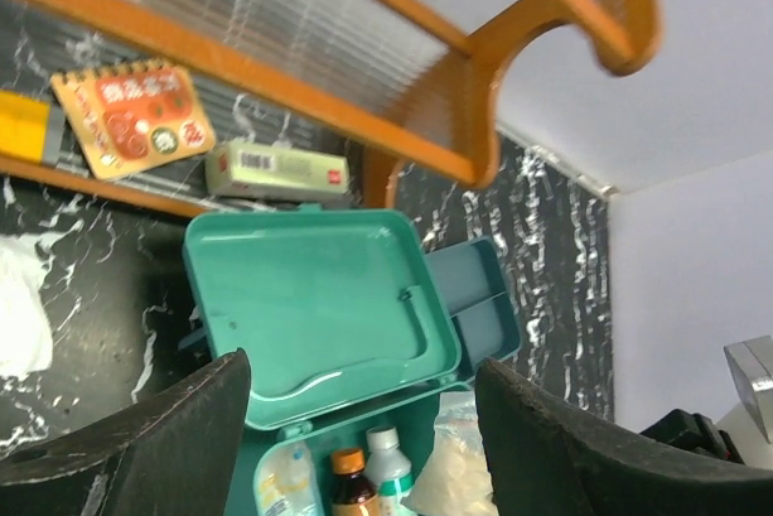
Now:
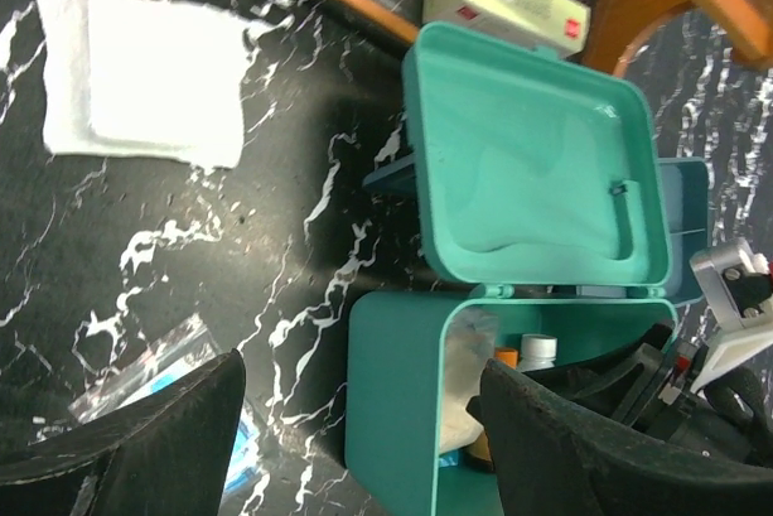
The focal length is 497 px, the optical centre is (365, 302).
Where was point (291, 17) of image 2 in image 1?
[81, 220]
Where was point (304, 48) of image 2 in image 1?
[99, 243]
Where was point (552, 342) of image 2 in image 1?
[393, 431]
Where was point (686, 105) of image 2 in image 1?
[465, 194]
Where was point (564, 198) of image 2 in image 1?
[357, 318]
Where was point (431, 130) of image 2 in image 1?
[220, 300]
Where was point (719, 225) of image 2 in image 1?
[521, 280]
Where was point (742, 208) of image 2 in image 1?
[536, 261]
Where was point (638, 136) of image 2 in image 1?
[411, 249]
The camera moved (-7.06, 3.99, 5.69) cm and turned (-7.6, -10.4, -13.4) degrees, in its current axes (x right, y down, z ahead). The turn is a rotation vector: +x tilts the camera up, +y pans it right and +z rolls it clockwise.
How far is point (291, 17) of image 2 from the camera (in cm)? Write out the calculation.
Same point in image 1: (81, 220)
Lens distortion: small
Corrected for the turn = (81, 220) rotated by (7.6, 10.4, 13.4) degrees = (214, 108)
Shift in y = 108 − 17 = 91 px
Pixels from centre = 108 − 302 = -194 px
Depth = (focal length × move down − pixels from centre × move ahead) ÷ shift = (497 × 3.99 − (-194) × 5.69) ÷ 91 = (1983.03 − (-1103.86)) ÷ 91 = 3086.89 ÷ 91 = 33.9 cm
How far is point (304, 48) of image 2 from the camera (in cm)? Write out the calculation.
Same point in image 1: (99, 243)
Lens distortion: small
Corrected for the turn = (99, 243) rotated by (7.6, 10.4, 13.4) degrees = (226, 134)
Shift in y = 134 − 48 = 86 px
Pixels from centre = 134 − 302 = -168 px
Depth = (focal length × move down − pixels from centre × move ahead) ÷ shift = (497 × 3.99 − (-168) × 5.69) ÷ 86 = (1983.03 − (-955.92)) ÷ 86 = 2938.95 ÷ 86 = 34.2 cm
